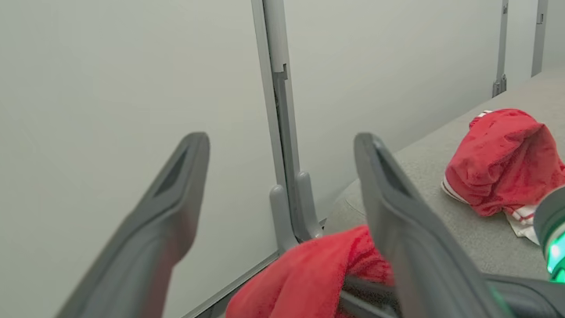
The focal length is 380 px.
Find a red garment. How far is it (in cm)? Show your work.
Pixel: (507, 168)
Edges: (449, 184), (554, 140)
Span in pixels = sqrt((554 - 449)^2 + (184 - 140)^2) = 114 px
Physical span ≈ 13.0 cm
Depth = focal length * physical span / span in pixels = 380 * 13.0 / 114 = 43.3 cm
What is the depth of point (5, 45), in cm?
48.6
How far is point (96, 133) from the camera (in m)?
0.583
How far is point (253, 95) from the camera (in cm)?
76.7
